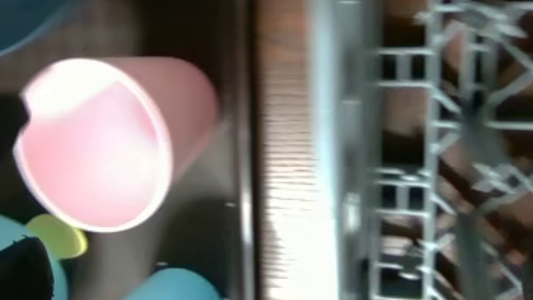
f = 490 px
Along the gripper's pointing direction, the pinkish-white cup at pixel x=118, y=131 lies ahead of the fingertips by 16.0 centimetres.
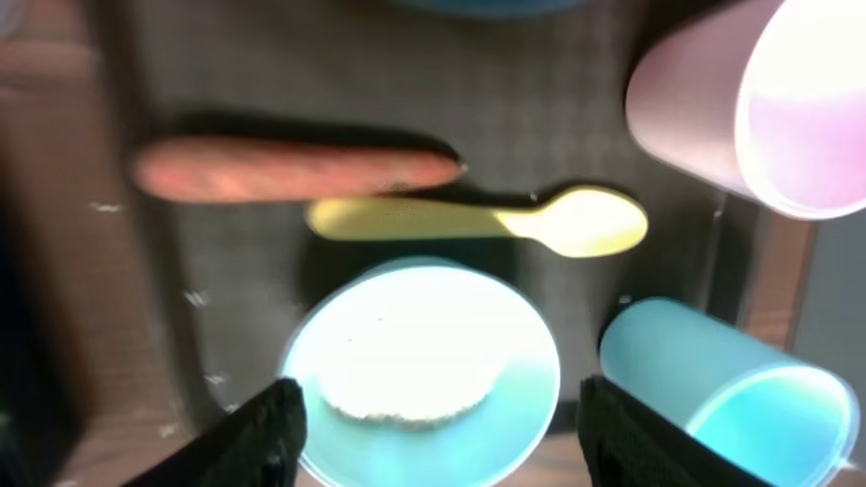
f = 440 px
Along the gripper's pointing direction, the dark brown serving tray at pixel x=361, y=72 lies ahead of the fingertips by 13.2 centimetres.
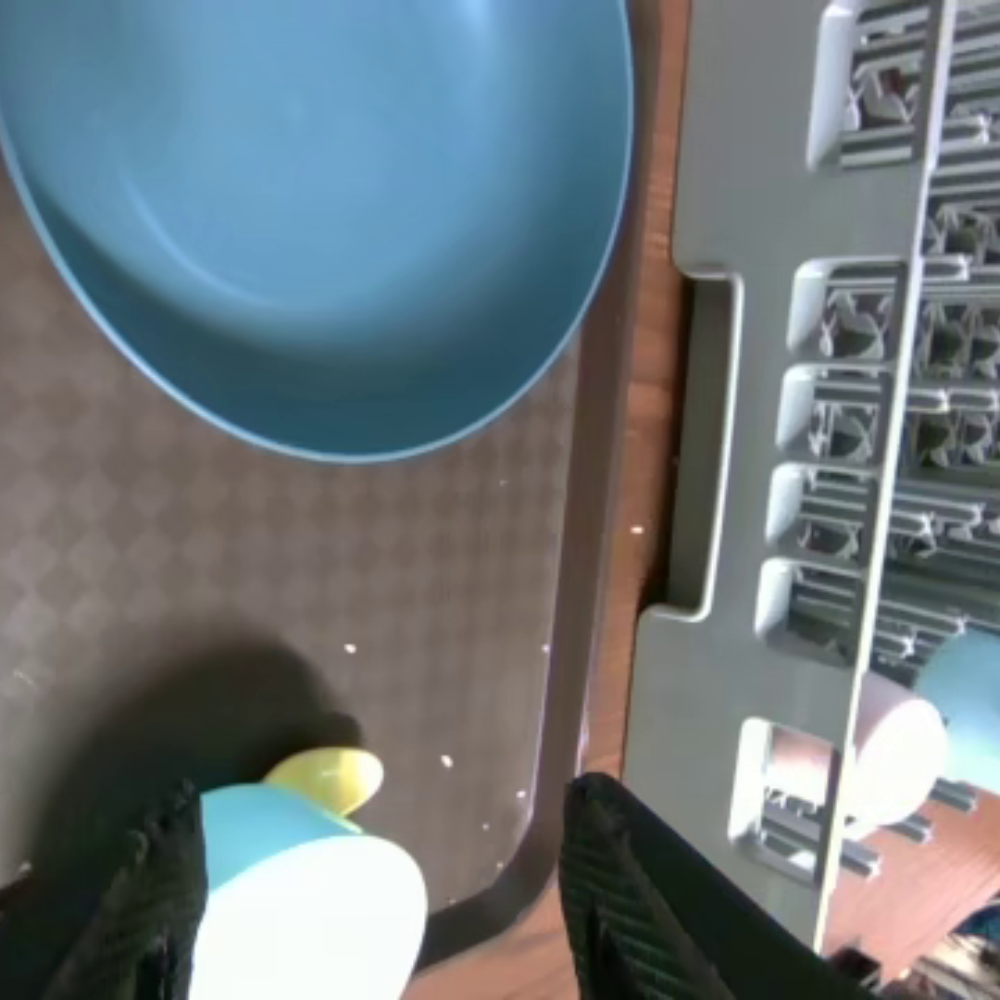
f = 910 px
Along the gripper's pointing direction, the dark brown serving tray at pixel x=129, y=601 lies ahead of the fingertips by 16.0 centimetres.
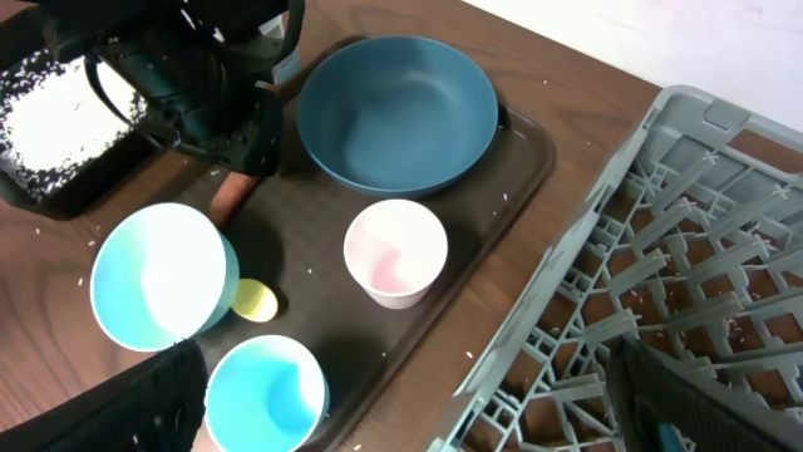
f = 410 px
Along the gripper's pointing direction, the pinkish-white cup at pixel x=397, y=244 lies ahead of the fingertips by 25.0 centimetres.
